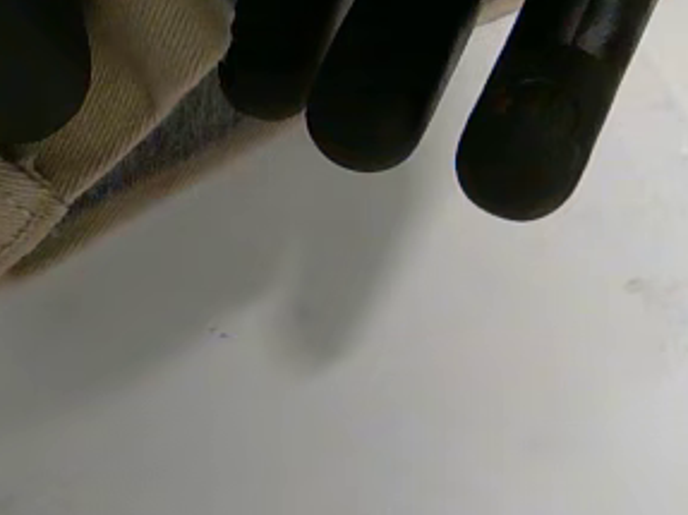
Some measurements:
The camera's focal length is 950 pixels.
What distance separates point (27, 501) from the camera? Report lengths in centimeters. Answer in JSON. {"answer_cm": 11.8}
What distance separates point (111, 463) from the camera? Report lengths in centimeters. Answer in JSON. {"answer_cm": 12.6}
What distance separates point (475, 473) from the camera? Report lengths in centimeters. Answer in JSON. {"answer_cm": 15.9}
What distance separates point (435, 326) from the camera? Report lengths in centimeters. Answer in JSON. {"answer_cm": 16.5}
What distance separates point (387, 492) from the camera? Report lengths in centimeters. Answer in JSON. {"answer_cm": 14.9}
What distance separates point (104, 322) from the camera? Report lengths in centimeters. Answer in JSON. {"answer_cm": 13.2}
